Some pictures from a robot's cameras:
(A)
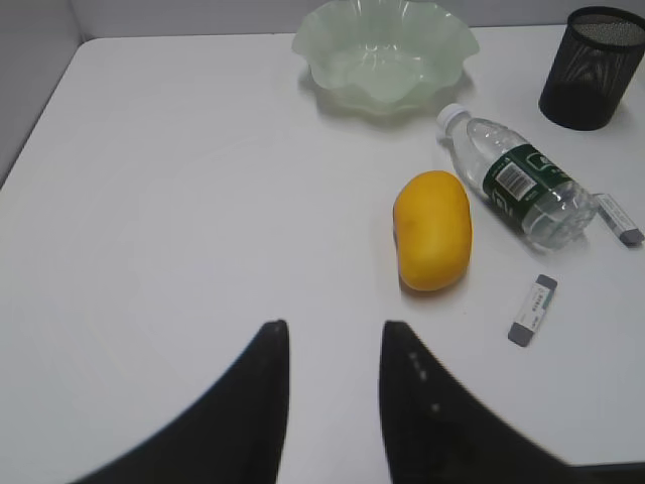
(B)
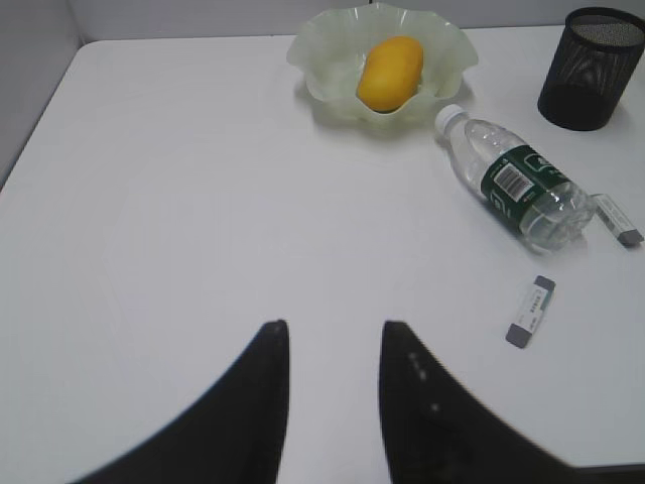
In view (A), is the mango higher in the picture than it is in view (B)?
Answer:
no
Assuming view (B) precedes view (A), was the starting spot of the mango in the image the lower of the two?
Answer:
no
